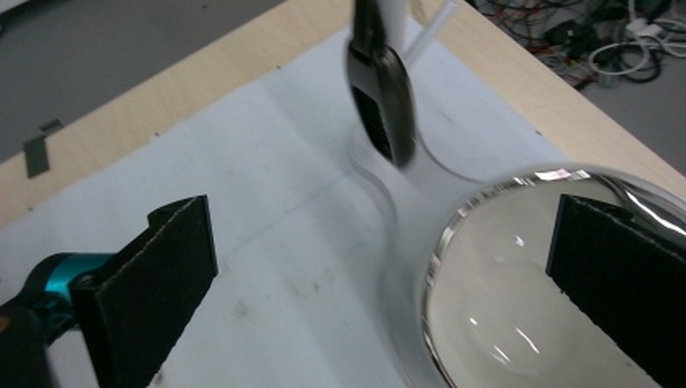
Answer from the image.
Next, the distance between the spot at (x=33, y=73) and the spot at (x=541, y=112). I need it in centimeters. 164.5 cm
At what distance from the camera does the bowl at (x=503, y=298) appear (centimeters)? 22.0 cm
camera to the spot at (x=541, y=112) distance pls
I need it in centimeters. 29.9 cm
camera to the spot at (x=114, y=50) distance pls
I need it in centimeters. 126.3 cm
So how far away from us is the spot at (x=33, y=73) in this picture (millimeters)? 1260 mm
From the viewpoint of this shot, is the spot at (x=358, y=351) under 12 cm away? No
